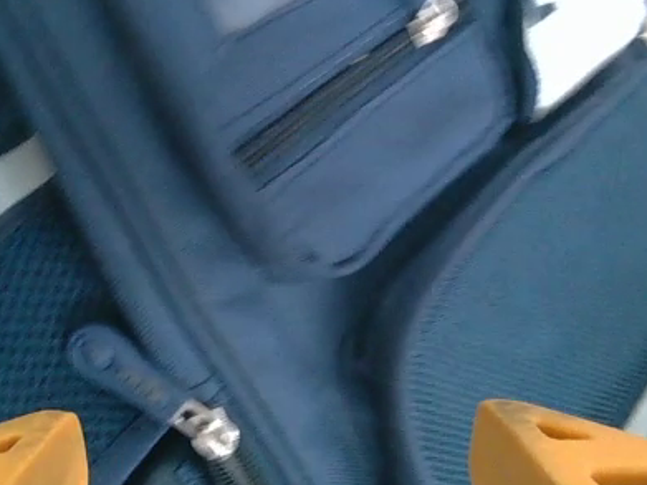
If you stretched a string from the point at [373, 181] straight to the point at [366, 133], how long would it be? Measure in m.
0.013 meters
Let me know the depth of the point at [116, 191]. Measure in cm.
14.2 centimeters
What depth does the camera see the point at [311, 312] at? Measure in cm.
17.2 centimeters
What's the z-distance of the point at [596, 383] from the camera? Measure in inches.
9.4 inches
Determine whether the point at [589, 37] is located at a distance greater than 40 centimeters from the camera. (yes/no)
no
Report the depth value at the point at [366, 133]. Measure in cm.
17.1 centimeters
